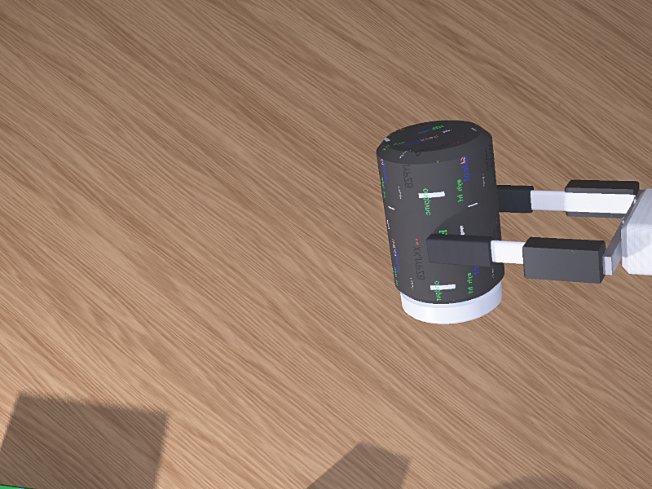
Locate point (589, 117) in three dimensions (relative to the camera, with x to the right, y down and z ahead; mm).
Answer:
(266, -128, 1003)

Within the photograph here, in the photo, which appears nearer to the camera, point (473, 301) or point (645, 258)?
point (645, 258)

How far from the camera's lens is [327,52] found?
1.026 m

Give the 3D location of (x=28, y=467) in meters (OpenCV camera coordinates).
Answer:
(-0.274, 0.206, 0.917)

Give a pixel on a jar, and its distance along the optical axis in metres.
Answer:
(440, 200), 0.626 metres

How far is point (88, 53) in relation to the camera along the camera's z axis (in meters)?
1.030

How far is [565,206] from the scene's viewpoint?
67.0 centimetres

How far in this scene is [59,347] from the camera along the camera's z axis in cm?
94.7

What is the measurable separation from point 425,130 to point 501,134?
14.10 inches

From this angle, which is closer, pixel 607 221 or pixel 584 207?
pixel 584 207

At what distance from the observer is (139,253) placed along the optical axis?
0.971 metres

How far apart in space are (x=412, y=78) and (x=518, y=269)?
0.735 feet

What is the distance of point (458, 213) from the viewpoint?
0.631m

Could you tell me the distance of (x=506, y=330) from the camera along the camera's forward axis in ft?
3.103

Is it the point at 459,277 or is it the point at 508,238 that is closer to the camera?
the point at 459,277

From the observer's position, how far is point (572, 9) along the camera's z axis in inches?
40.77

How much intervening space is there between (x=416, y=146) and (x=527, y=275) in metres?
0.109

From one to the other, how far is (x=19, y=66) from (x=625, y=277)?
647mm
